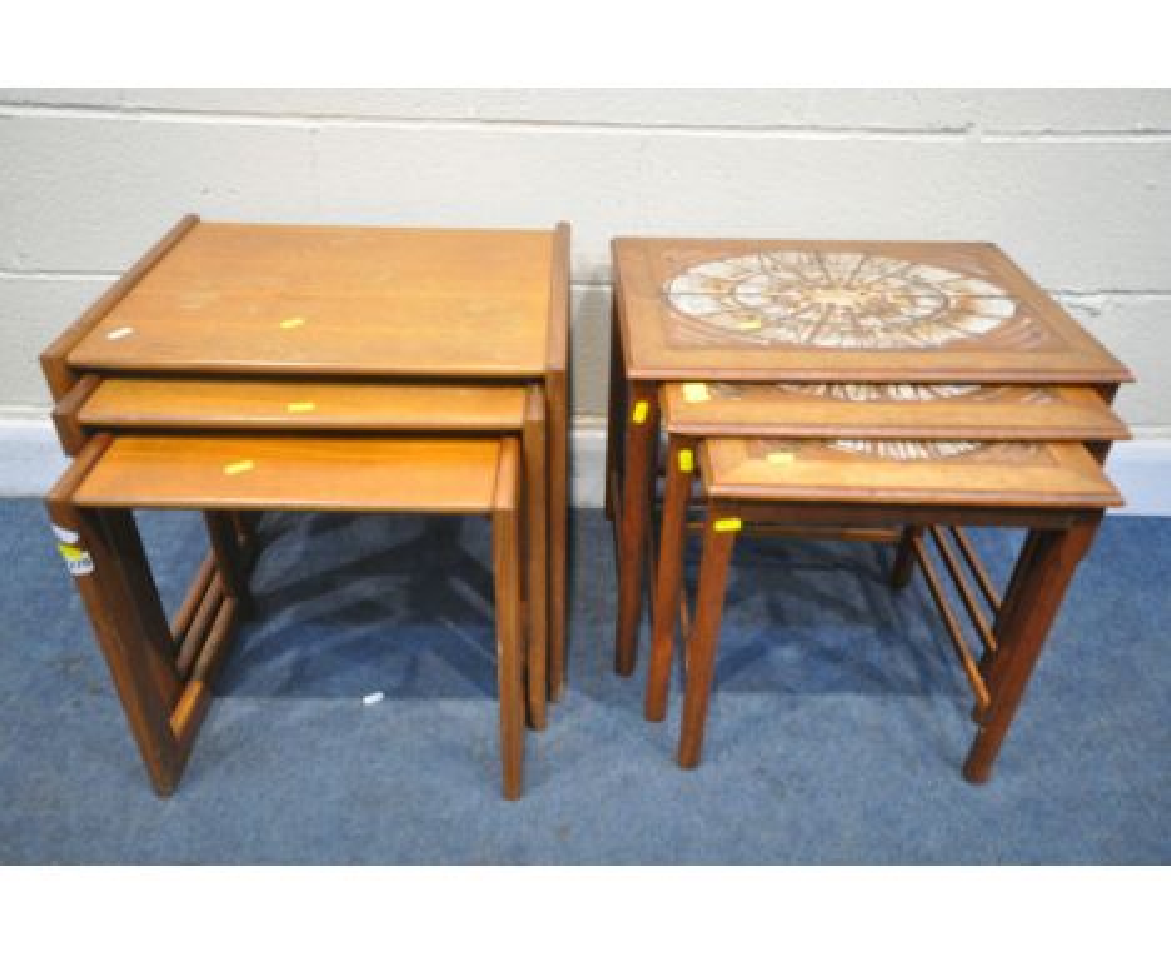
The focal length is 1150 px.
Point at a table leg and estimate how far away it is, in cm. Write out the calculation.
Position in the image: (509, 621)
Edge pixels: (506, 441), (514, 799)
Size in the image = √((514 - 506)² + (799 - 441)²) = 358 px
Real size ≈ 35.5 cm
Distance = focal length · real size / size in the image = 1150 · 35.5 / 358 = 114.0 cm
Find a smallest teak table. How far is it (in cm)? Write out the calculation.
Position in the image: (266, 484)
Edge pixels: (76, 579), (516, 514)
Size in the image = √((516 - 76)² + (579 - 514)²) = 445 px
Real size ≈ 42.7 cm
Distance = focal length · real size / size in the image = 1150 · 42.7 / 445 = 110.3 cm
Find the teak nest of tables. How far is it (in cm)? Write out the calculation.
Position in the image: (314, 426)
Edge pixels: (58, 516), (564, 331)
Size in the image = √((564 - 58)² + (516 - 331)²) = 539 px
Real size ≈ 54.1 cm
Distance = focal length · real size / size in the image = 1150 · 54.1 / 539 = 115.4 cm
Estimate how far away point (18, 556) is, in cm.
164.0
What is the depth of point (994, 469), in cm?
108.9
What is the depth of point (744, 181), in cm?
148.8
